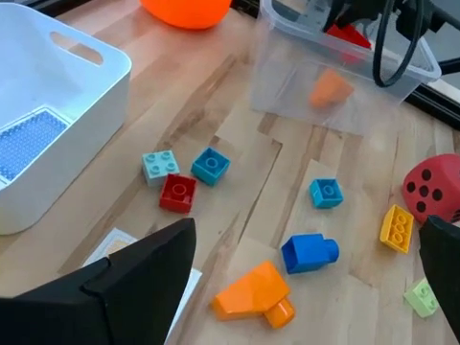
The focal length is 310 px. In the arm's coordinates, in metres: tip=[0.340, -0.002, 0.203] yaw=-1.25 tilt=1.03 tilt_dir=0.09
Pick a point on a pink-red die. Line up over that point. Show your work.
Pink-red die: at (446, 193)
Spot straight below the gripper: (203, 335)
Error right in the picture ≈ 0.282 m
Error up in the picture ≈ 0.173 m
Picture right, in the arm's axes = (cos(yaw), sin(yaw)) = (cos(-1.25), sin(-1.25)) = (0.315, -0.949)
Picture up, in the arm's axes = (-sin(yaw), cos(yaw)) = (0.949, 0.315)
Move = error right · picture right + error up · picture up = 0.282 · (0.315, -0.949) + 0.173 · (0.949, 0.315) = (0.253, -0.213) m
New position = tip + move = (0.340, -0.002) + (0.253, -0.213) = (0.593, -0.215) m
Distance to move = √(0.253² + (-0.213)²) = 0.331 m
Lined up already (within 0.02 m)? 0.331 ≥ 0.02, so no
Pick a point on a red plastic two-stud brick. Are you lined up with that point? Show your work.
Red plastic two-stud brick: at (175, 195)
Spot straight below the gripper: (203, 335)
Error right in the picture ≈ -0.049 m
Error up in the picture ≈ 0.123 m
Picture right, in the arm's axes = (cos(yaw), sin(yaw)) = (cos(-1.25), sin(-1.25)) = (0.315, -0.949)
Picture up, in the arm's axes = (-sin(yaw), cos(yaw)) = (0.949, 0.315)
Move = error right · picture right + error up · picture up = -0.049 · (0.315, -0.949) + 0.123 · (0.949, 0.315) = (0.101, 0.085) m
New position = tip + move = (0.340, -0.002) + (0.101, 0.085) = (0.441, 0.083) m
Distance to move = √(0.101² + 0.085²) = 0.132 m
Lined up (within 0.02 m)? 0.132 ≥ 0.02, so no
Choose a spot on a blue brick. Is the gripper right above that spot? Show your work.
Blue brick: at (310, 250)
Spot straight below the gripper: (203, 335)
Error right in the picture ≈ 0.095 m
Error up in the picture ≈ 0.081 m
Picture right, in the arm's axes = (cos(yaw), sin(yaw)) = (cos(-1.25), sin(-1.25)) = (0.315, -0.949)
Picture up, in the arm's axes = (-sin(yaw), cos(yaw)) = (0.949, 0.315)
Move = error right · picture right + error up · picture up = 0.095 · (0.315, -0.949) + 0.081 · (0.949, 0.315) = (0.107, -0.065) m
New position = tip + move = (0.340, -0.002) + (0.107, -0.065) = (0.447, -0.067) m
Distance to move = √(0.107² + (-0.065)²) = 0.125 m
Lined up (within 0.02 m)? 0.125 ≥ 0.02, so no
